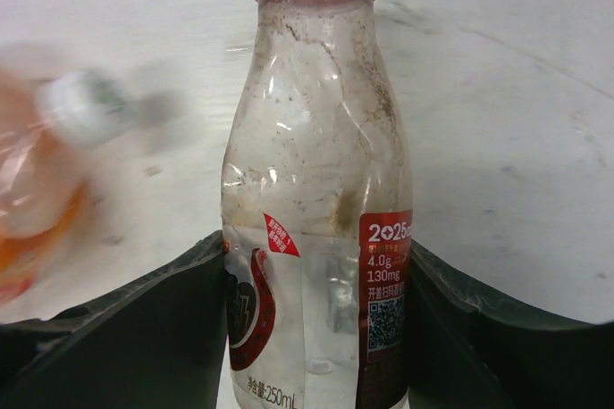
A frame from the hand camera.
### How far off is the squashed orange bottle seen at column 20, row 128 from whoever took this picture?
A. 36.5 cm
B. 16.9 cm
B

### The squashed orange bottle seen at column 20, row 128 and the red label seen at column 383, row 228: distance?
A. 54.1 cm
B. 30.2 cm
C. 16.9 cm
C

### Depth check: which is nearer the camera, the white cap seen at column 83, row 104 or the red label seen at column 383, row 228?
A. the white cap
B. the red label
B

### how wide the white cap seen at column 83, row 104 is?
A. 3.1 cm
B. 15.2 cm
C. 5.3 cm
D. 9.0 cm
A

